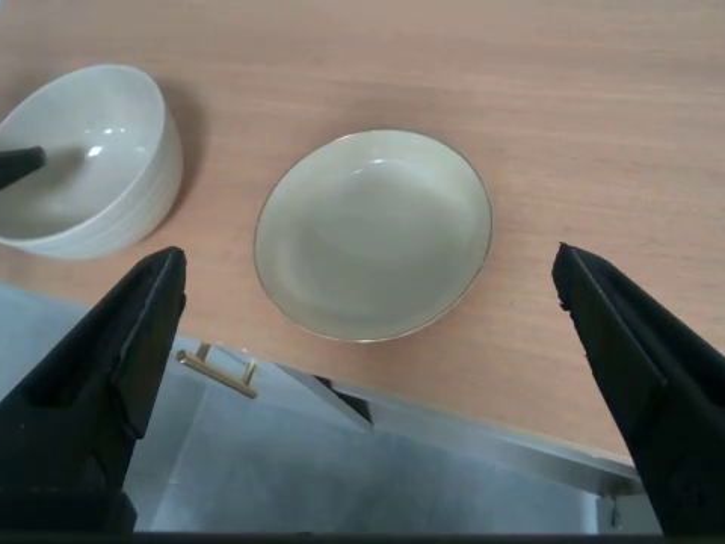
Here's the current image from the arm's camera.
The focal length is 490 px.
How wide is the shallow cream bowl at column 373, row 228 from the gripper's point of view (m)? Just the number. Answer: 0.143
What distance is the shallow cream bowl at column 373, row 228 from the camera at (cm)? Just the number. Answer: 30.3
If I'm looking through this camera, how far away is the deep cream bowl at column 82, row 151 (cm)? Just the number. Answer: 38.2
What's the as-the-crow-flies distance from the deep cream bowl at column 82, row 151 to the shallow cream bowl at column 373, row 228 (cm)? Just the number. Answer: 24.4
